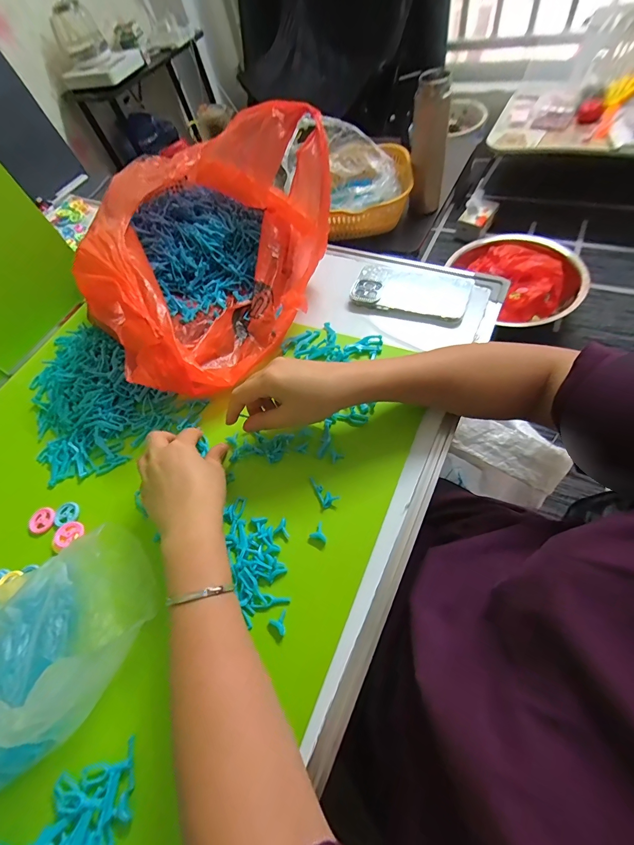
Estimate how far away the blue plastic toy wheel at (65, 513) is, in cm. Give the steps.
Opposite edges: (55, 514), (79, 514)
True size ~ 2.9 cm
Size in the image = 79 - 55 = 24 px
Focal length ~ 350 px
Depth = focal length * true size / size in the image = 350 * 2.9 / 24 = 42.3 cm
